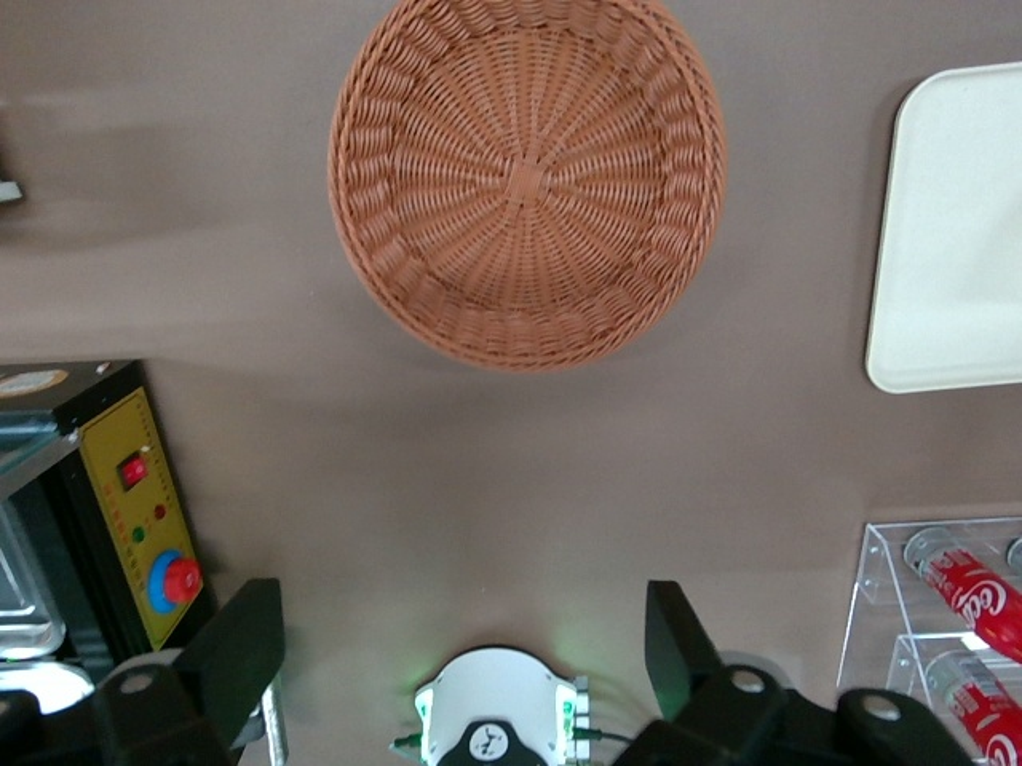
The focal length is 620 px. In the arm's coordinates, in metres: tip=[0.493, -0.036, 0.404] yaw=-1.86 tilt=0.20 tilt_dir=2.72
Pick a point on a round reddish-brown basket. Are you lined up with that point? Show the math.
Round reddish-brown basket: at (527, 147)
Where the gripper would land: (509, 288)
Offset right in the image ≈ 0.017 m
Offset up in the image ≈ 0.114 m
Image right, in the arm's axes = (cos(yaw), sin(yaw)) = (cos(-1.86), sin(-1.86)) = (-0.285, -0.958)
Image up, in the arm's axes = (-sin(yaw), cos(yaw)) = (0.958, -0.285)
Move = offset right × image right + offset up × image up = 0.017 × (-0.285, -0.958) + 0.114 × (0.958, -0.285) = (0.104, -0.049) m
Goal = tip + move = (0.493, -0.036) + (0.104, -0.049) = (0.597, -0.085) m
Length of the move = √(0.104² + (-0.049)²) = 0.115 m
Lined up (within 0.02 m)? 0.115 ≥ 0.02, so no
